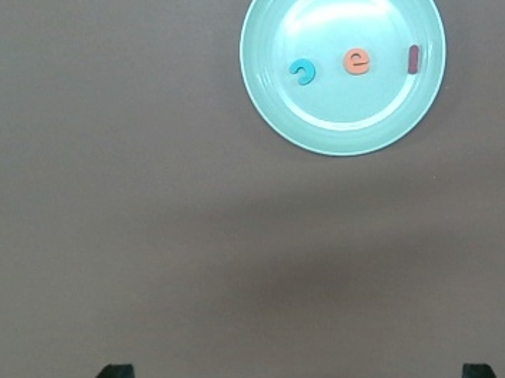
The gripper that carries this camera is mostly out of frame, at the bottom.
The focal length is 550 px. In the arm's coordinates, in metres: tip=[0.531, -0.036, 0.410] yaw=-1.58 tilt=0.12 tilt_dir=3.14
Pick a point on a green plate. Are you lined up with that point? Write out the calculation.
Green plate: pixel (341, 46)
Spot straight below the gripper: (324, 146)
Gap right in the picture ≈ 0.020 m
Gap up in the picture ≈ 0.097 m
Picture right, in the arm's axes = (cos(yaw), sin(yaw)) = (cos(-1.58), sin(-1.58)) = (-0.009, -1.000)
Picture up, in the arm's axes = (-sin(yaw), cos(yaw)) = (1.000, -0.009)
Move = gap right × picture right + gap up × picture up = 0.020 × (-0.009, -1.000) + 0.097 × (1.000, -0.009) = (0.097, -0.021) m
Target = tip + move = (0.531, -0.036) + (0.097, -0.021) = (0.628, -0.057) m
Distance to move = √(0.097² + (-0.021)²) = 0.099 m
Lined up (within 0.02 m)? 0.099 ≥ 0.02, so no
